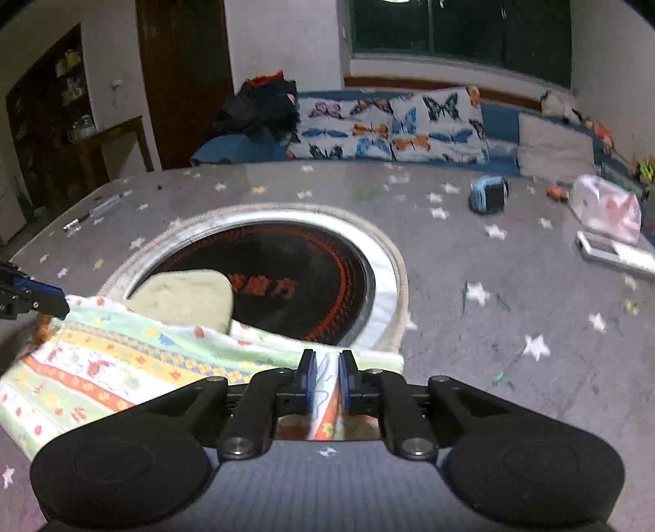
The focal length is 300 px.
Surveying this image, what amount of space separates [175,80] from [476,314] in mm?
2622

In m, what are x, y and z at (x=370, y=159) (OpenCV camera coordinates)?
(0.226, -0.660, 1.511)

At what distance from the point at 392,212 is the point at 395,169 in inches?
6.32

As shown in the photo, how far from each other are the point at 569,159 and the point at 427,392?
2.050 meters

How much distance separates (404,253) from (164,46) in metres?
2.660

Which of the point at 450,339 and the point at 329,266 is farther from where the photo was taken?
the point at 329,266

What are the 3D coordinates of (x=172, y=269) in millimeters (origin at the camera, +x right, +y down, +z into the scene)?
(-162, -15, 290)

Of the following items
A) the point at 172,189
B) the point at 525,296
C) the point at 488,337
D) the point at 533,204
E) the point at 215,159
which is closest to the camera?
the point at 488,337

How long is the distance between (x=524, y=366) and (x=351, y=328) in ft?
0.419

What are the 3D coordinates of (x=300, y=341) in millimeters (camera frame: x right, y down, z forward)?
(-18, 40, 206)

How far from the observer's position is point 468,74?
68.81 inches

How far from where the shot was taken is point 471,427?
5.9 centimetres

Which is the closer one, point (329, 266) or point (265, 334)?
point (265, 334)

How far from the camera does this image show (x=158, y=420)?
0.196 ft

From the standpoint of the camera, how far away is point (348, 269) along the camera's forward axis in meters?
0.271

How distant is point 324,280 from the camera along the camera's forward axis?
261 mm

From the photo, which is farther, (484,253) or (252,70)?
(252,70)

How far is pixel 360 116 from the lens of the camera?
156.7 centimetres

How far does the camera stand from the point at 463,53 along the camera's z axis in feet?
5.931

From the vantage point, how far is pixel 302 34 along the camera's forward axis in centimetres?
148.2

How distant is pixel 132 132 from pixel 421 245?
2.819 metres

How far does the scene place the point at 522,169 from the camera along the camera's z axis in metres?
1.472

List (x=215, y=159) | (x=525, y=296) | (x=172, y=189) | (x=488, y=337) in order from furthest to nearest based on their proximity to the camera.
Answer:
1. (x=215, y=159)
2. (x=172, y=189)
3. (x=525, y=296)
4. (x=488, y=337)
